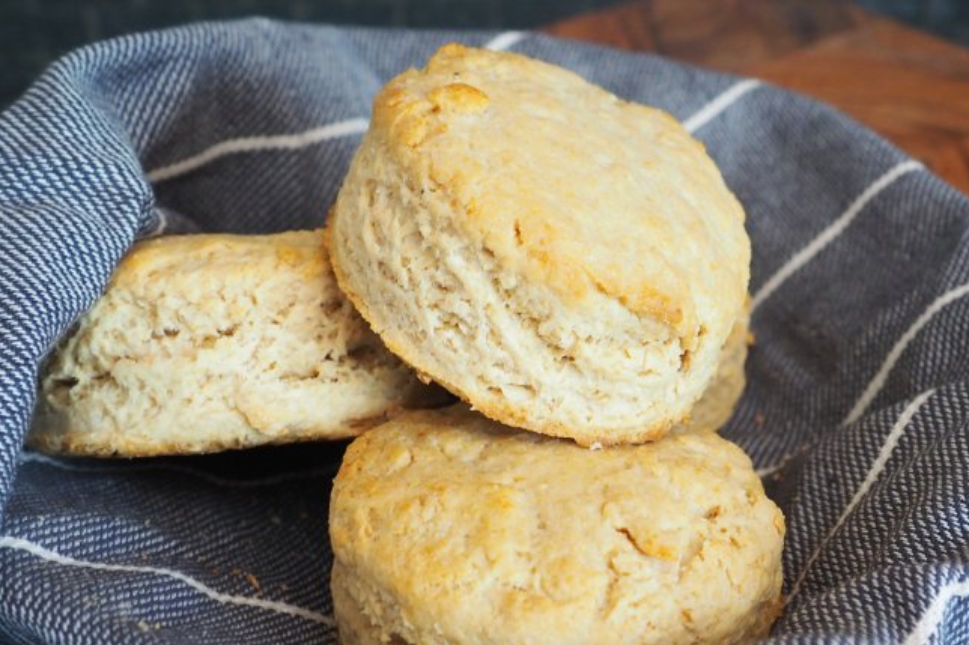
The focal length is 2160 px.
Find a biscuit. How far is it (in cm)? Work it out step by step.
Pixel: (543, 555)
Endpoints: (336, 555), (778, 560)
Size in the image = √((778 − 336)² + (560 − 555)²) = 442 px
Physical size ≈ 6.7 cm
Distance from the camera = focal length × physical size ÷ size in the image = 2160 × 6.7 ÷ 442 = 32.7 cm
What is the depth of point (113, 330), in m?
0.358
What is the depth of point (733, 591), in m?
0.329
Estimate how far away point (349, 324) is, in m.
0.358
